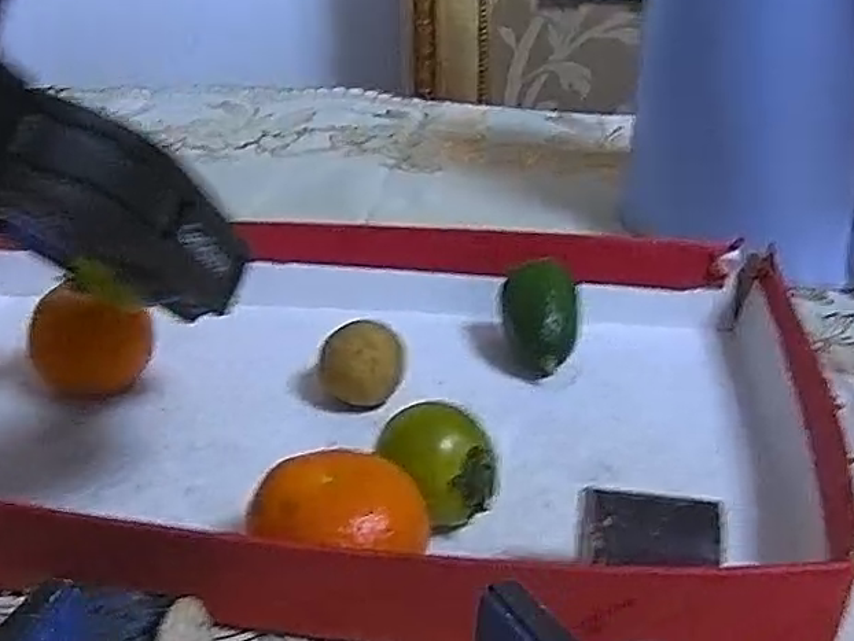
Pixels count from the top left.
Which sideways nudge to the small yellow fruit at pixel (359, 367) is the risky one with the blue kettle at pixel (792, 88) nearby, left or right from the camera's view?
right
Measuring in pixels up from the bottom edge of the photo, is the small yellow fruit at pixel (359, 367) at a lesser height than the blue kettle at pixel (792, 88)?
yes
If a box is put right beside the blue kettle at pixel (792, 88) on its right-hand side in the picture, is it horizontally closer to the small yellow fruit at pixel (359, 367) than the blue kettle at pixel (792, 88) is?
no
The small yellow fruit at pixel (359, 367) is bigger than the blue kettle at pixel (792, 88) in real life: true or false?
false
